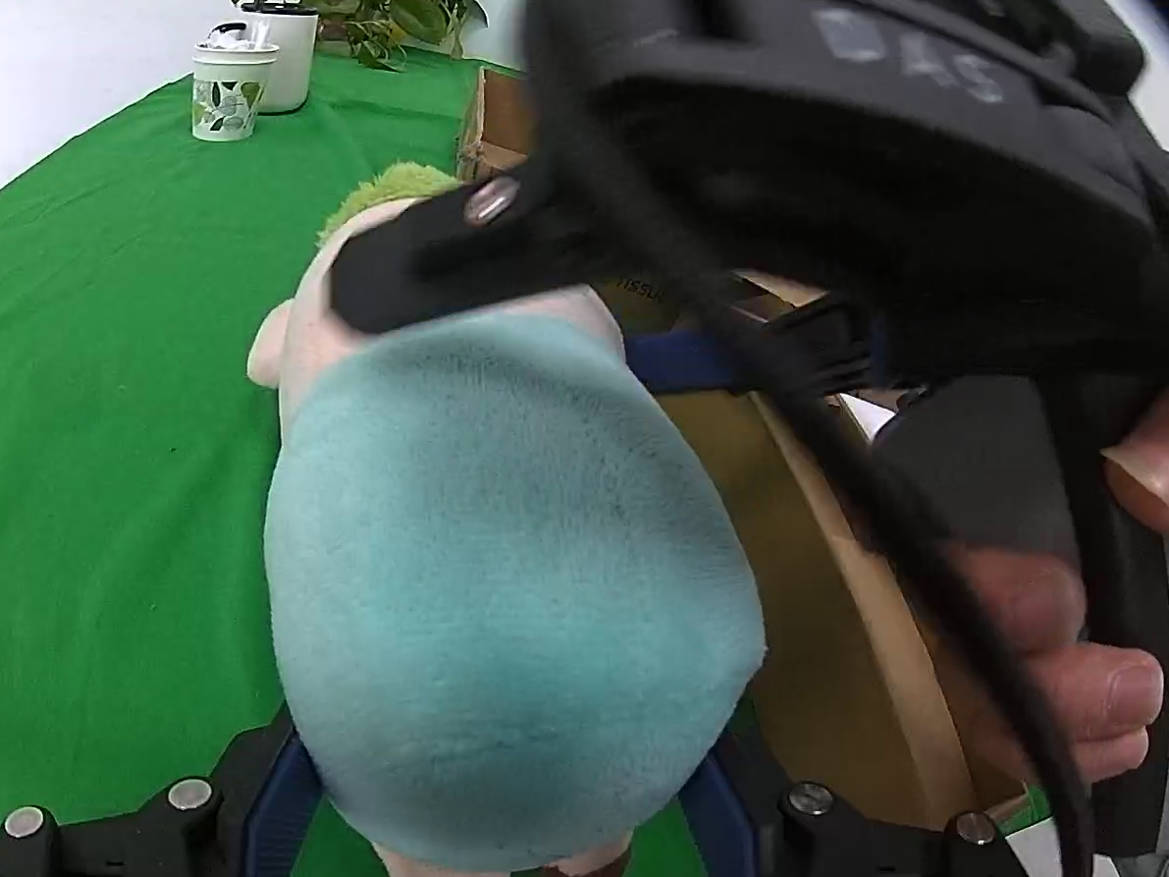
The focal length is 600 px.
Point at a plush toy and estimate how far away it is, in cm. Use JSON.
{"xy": [519, 613], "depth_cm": 7.6}
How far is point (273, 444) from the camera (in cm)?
19.5
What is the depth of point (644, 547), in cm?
8.1
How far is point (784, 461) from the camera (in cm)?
19.6
